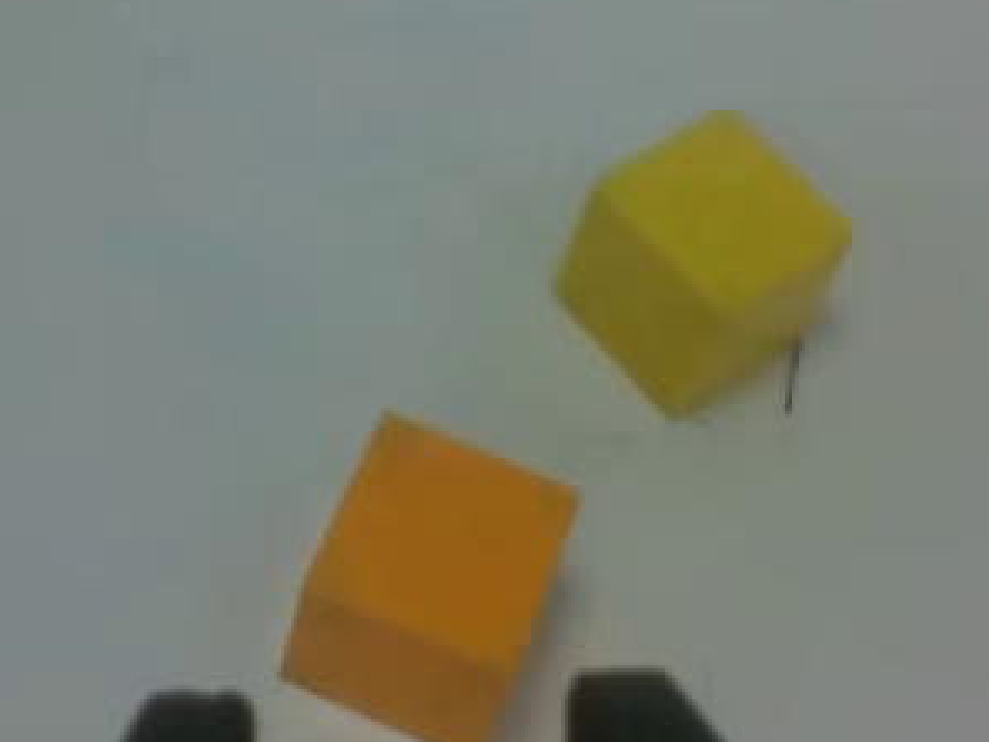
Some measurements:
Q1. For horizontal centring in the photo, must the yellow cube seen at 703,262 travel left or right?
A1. Left.

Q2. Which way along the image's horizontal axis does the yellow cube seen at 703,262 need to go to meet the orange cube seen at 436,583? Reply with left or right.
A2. Left.

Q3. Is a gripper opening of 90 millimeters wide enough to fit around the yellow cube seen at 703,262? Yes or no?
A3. Yes.

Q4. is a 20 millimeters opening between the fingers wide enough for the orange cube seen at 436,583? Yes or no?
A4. No.

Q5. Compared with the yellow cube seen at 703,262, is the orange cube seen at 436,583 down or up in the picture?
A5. Down.

